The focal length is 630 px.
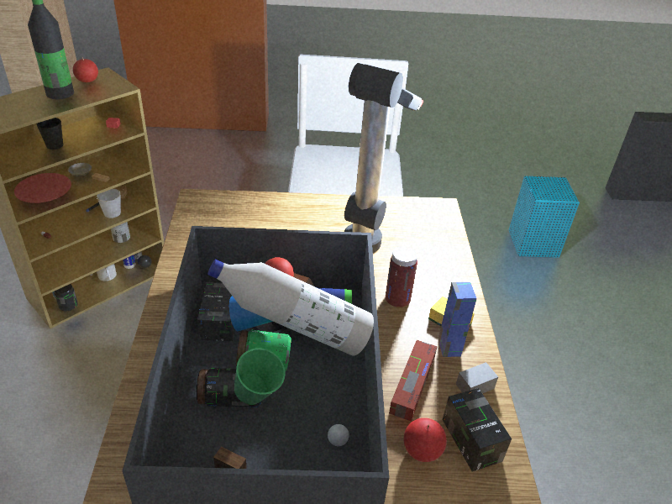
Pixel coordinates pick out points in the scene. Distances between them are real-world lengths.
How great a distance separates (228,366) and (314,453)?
27.0cm

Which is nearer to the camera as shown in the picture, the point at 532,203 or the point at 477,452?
the point at 477,452

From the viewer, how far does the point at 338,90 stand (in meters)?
2.475

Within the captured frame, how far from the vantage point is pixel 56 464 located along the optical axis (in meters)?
1.970

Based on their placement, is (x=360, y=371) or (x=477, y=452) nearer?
(x=477, y=452)

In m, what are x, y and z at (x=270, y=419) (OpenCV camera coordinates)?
(-0.128, 0.324, 1.216)

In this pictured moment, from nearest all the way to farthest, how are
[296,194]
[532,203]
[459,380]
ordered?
1. [459,380]
2. [296,194]
3. [532,203]

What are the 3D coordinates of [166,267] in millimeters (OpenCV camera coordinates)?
(-415, 38, 1540)

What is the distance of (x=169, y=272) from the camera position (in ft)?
5.007

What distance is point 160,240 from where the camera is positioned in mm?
2566

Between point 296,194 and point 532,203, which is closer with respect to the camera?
point 296,194

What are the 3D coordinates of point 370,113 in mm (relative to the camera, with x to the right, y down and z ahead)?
(77, -305, 1388)

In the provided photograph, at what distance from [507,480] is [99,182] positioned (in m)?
1.762

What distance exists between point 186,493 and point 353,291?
0.655 meters

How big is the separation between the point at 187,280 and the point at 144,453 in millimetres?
401

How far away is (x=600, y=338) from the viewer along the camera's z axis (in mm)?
2511

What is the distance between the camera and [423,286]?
153.7 cm

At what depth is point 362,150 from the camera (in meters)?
1.456

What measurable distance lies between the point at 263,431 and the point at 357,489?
11.13 inches

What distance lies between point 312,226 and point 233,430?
26.02 inches

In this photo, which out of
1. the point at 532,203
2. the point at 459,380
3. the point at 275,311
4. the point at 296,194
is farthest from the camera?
the point at 532,203

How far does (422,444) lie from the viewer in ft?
3.685

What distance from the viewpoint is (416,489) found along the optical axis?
1.123m
